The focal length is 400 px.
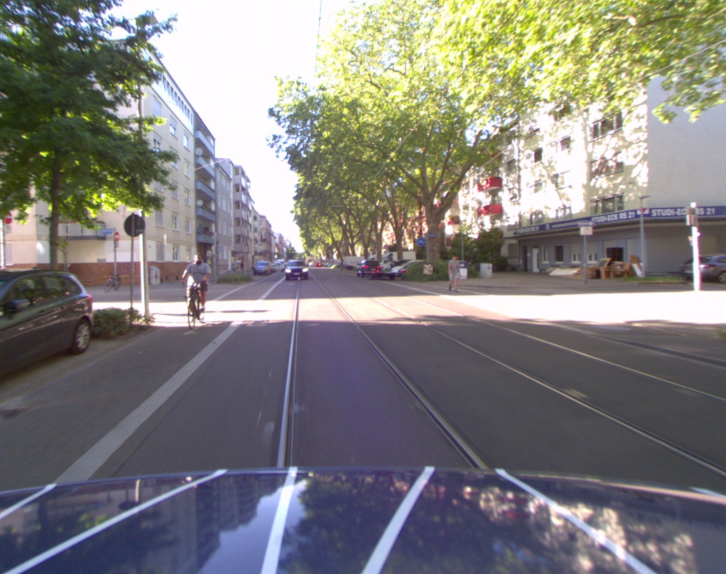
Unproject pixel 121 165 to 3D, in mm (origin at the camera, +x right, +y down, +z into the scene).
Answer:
(-5203, -2604, 7761)

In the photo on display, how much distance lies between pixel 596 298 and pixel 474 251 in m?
28.2

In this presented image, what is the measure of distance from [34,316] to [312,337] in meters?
5.23

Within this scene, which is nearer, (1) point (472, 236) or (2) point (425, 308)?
(2) point (425, 308)

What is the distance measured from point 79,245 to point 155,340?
22742 mm

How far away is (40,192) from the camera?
9512 mm

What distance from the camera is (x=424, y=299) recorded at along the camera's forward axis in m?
17.2

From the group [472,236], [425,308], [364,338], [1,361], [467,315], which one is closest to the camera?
[1,361]

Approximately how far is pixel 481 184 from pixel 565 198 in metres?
12.7

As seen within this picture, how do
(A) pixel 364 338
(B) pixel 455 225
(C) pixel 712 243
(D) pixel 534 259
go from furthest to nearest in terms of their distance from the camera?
(B) pixel 455 225, (D) pixel 534 259, (C) pixel 712 243, (A) pixel 364 338

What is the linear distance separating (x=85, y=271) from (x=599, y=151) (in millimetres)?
37504

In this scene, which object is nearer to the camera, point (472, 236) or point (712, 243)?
point (712, 243)

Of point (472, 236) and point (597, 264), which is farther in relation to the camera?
point (472, 236)

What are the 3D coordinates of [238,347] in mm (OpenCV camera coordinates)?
(-2588, 1218, 7933)

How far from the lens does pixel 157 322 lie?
37.0ft

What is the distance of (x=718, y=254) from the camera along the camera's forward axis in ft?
93.9

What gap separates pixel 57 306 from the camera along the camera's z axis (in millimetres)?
5973

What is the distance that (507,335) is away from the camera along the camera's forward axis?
9.50m

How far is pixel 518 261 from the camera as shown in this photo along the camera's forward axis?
43.0 m

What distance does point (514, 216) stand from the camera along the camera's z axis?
143 feet

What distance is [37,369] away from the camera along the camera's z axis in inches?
214

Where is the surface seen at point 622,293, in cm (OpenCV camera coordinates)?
(1074, 19, 1950)

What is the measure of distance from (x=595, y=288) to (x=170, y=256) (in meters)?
28.4
